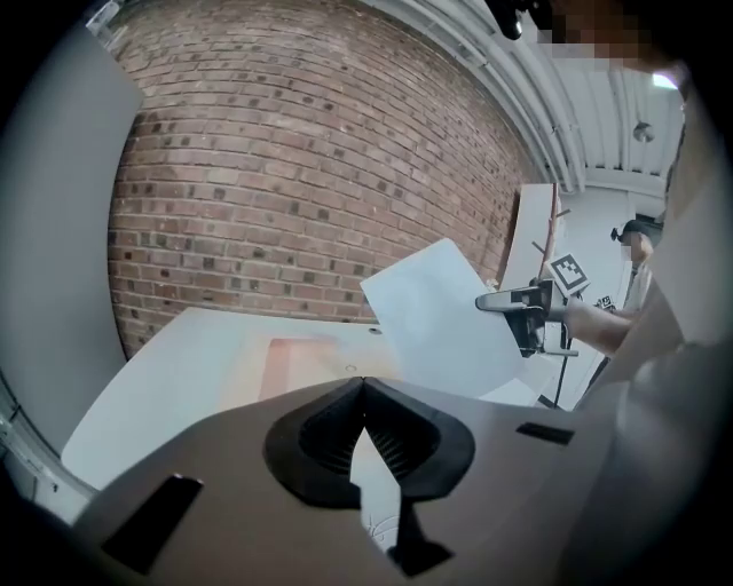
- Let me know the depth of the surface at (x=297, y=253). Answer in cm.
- 59.3 centimeters
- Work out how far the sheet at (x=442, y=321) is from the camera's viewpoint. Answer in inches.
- 11.0 inches
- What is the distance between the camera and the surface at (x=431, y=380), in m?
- 0.250 meters
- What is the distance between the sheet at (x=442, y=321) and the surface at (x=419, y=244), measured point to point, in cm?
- 59.4 centimeters
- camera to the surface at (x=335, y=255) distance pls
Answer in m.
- 0.651 meters
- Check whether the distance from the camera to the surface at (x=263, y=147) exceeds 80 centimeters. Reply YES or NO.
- NO
